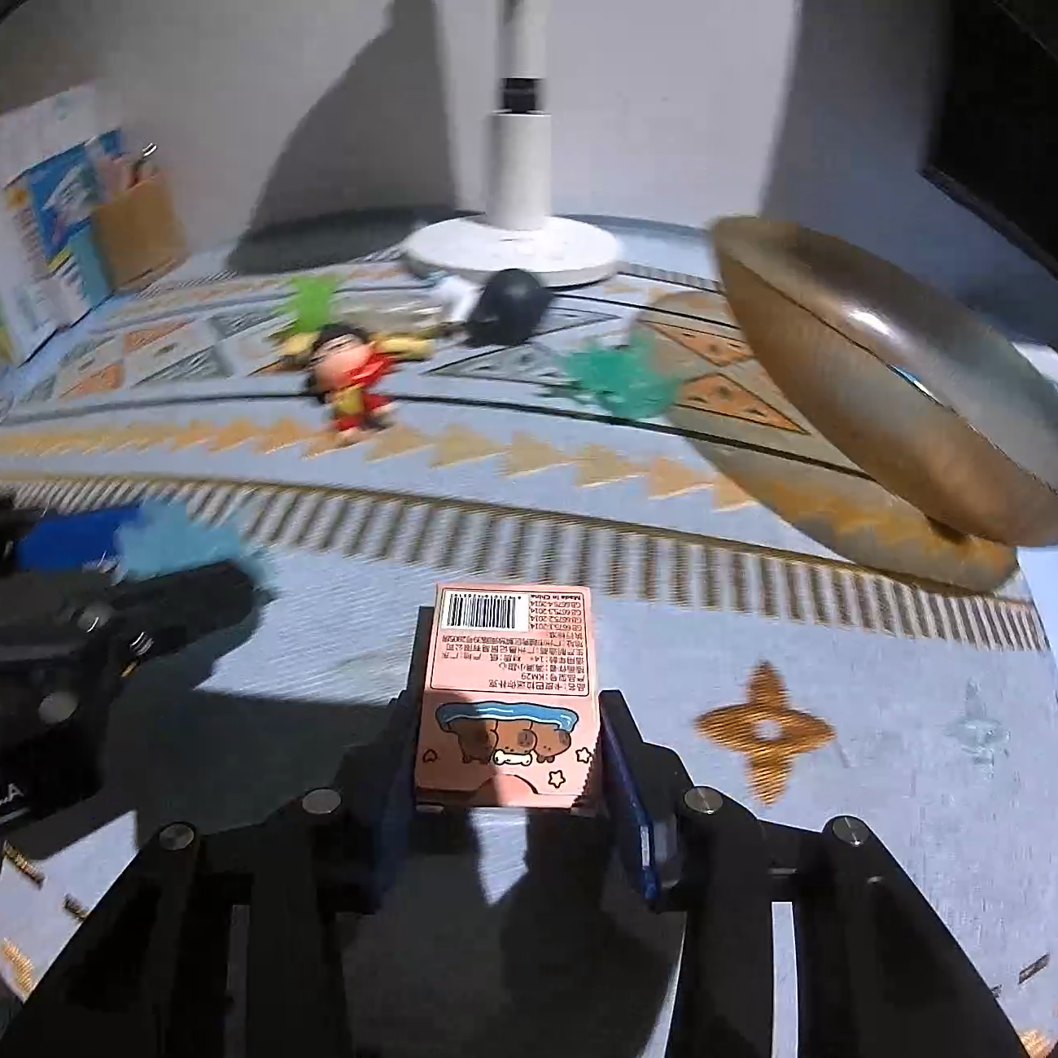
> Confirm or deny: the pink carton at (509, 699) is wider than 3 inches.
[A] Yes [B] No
[B] No
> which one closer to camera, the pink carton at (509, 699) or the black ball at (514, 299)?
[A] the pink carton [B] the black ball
[A] the pink carton
